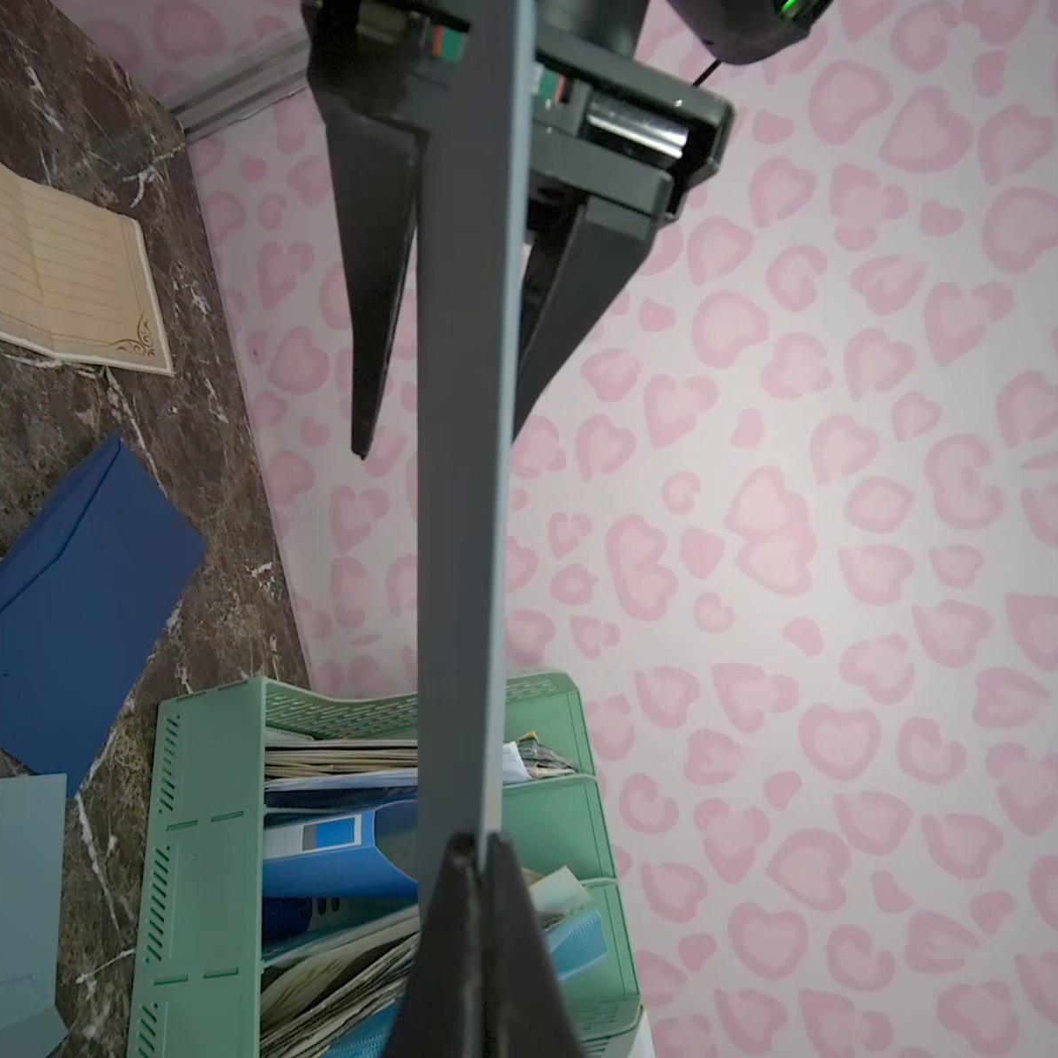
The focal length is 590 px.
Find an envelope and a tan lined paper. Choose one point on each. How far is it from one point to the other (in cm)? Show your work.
Envelope: pixel (32, 666), depth: about 35.4 cm
Tan lined paper: pixel (14, 258), depth: about 40.9 cm
Difference across the image: about 25.7 cm
Depth difference = 40.9 - 35.4 = 5.5 cm
Total distance = sqrt(difference across the image^2 + depth difference^2) = sqrt(25.7^2 + 5.5^2) = 26.3 cm
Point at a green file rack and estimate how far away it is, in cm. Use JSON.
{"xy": [202, 879], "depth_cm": 37.7}
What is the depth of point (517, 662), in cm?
63.4
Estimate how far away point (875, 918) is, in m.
0.570
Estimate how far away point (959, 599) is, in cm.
55.5
